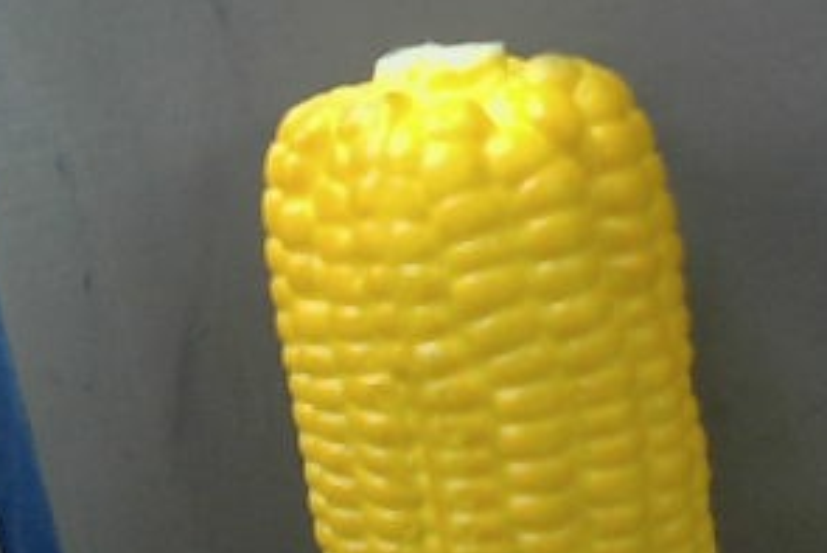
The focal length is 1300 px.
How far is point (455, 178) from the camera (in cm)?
14.2
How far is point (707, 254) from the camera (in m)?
0.184
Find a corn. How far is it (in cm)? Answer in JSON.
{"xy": [475, 256], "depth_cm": 14.2}
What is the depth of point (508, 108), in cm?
14.5
